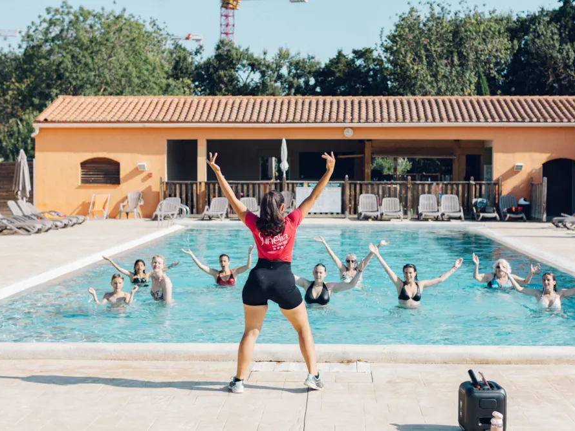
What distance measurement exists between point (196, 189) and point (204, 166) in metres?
0.79

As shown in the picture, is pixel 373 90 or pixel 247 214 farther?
pixel 373 90

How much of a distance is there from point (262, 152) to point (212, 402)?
27.5m

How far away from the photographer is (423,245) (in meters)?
17.5

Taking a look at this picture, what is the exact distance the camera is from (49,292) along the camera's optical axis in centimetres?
1056

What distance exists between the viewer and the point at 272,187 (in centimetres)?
2430

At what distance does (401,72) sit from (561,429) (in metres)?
41.6

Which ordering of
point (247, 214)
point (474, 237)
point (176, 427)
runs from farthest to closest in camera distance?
point (474, 237) > point (247, 214) > point (176, 427)

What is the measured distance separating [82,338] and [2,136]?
40889mm

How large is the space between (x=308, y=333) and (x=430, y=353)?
1210 millimetres

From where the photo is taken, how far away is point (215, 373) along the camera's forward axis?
19.1ft

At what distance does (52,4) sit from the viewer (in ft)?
140

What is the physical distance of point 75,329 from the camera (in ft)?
28.8

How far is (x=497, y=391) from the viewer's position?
4.39 meters

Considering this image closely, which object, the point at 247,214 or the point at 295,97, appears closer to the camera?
the point at 247,214

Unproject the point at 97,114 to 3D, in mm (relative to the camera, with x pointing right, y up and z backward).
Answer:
(-6073, 3255, -25013)

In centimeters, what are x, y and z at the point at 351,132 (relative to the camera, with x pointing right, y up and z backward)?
(197, 254, -2385)

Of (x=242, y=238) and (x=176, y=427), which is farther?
(x=242, y=238)

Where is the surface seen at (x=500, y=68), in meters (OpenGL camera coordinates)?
(12.82, 8.82, -46.57)

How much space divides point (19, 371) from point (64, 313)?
12.5 ft

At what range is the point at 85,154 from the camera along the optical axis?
80.6ft

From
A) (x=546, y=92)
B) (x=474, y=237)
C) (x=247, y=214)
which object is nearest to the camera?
(x=247, y=214)

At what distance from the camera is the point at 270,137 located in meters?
24.4
